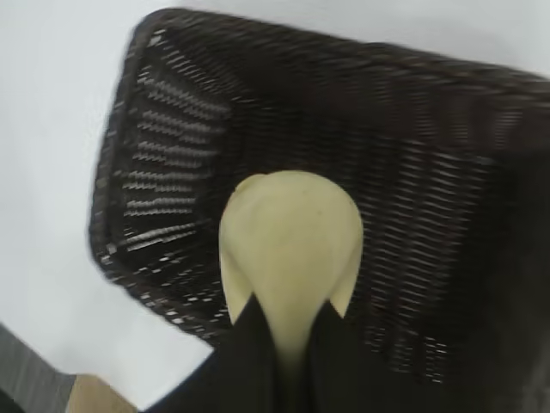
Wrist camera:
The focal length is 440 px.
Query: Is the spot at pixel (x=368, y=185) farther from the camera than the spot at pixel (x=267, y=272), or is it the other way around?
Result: That would be the spot at pixel (x=368, y=185).
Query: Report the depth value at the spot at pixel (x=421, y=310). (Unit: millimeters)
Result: That's 309 mm.
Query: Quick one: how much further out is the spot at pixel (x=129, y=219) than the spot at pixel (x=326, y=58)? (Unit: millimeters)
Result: Roughly 93 mm.
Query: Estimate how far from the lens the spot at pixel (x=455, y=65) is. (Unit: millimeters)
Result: It's about 206 mm away.
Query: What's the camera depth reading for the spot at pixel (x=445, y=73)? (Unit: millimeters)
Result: I'd say 207 mm.
